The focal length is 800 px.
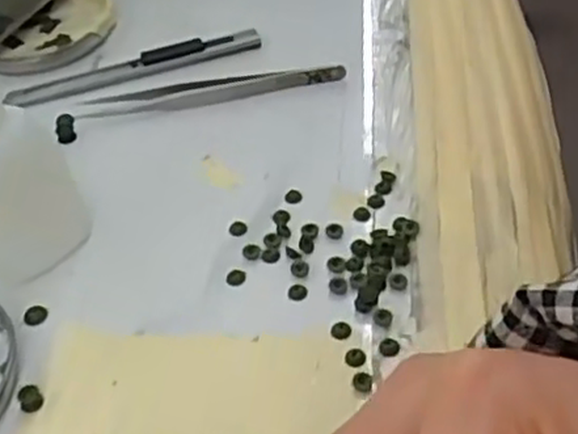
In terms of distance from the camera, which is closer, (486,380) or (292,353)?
(486,380)

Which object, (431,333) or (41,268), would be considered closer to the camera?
(431,333)

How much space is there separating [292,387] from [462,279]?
0.076 metres

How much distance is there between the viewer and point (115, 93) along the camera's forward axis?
398 mm

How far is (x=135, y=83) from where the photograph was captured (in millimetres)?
405

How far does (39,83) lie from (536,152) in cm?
24.6

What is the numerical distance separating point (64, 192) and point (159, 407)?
9.3 centimetres

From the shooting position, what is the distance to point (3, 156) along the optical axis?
0.987 ft

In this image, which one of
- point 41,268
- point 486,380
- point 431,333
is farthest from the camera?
point 41,268

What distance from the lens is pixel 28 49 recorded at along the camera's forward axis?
17.19 inches

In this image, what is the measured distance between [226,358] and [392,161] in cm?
11.6

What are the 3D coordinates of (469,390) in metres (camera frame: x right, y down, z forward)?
(0.036, 0.034, 0.160)

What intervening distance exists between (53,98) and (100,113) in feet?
0.099

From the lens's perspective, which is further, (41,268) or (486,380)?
(41,268)

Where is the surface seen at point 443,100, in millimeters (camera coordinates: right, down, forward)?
(73, -55, 368)

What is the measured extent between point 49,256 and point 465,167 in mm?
174

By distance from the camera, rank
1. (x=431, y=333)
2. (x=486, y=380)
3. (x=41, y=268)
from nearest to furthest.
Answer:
(x=486, y=380) → (x=431, y=333) → (x=41, y=268)

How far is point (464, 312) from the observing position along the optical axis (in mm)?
294

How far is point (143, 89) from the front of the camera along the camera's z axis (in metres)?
0.403

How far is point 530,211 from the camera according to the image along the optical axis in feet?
1.069

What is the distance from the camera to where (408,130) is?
1.194 feet

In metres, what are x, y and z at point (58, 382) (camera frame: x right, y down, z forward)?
(-0.079, 0.057, 0.294)

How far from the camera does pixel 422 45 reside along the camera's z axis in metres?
0.402
